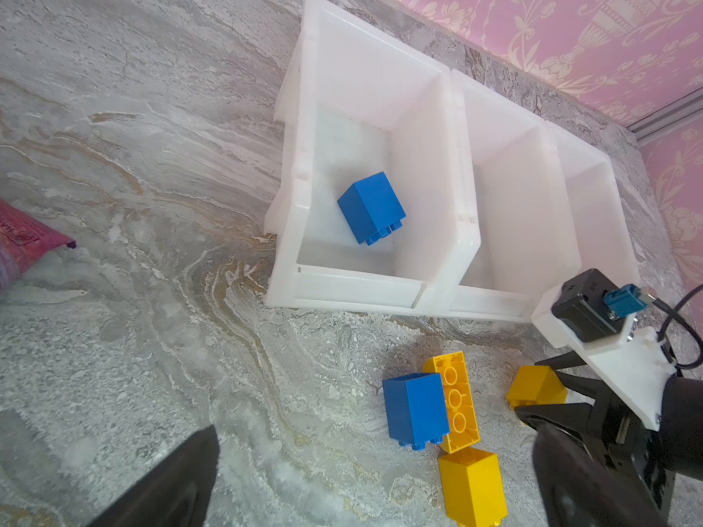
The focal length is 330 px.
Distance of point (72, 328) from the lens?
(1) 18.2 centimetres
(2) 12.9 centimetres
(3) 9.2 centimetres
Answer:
(1) 18.2 centimetres
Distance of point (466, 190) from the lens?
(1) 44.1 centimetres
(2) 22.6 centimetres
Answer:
(2) 22.6 centimetres
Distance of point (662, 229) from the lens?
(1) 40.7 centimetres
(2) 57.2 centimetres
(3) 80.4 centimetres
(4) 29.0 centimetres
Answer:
(2) 57.2 centimetres
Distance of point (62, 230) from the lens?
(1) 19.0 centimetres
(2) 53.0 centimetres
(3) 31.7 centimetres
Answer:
(1) 19.0 centimetres
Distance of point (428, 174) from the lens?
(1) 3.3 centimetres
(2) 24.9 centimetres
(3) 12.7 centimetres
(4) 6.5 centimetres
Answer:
(2) 24.9 centimetres
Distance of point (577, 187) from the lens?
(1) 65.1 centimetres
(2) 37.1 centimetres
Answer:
(2) 37.1 centimetres
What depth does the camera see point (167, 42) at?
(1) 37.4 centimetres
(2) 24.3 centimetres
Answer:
(2) 24.3 centimetres
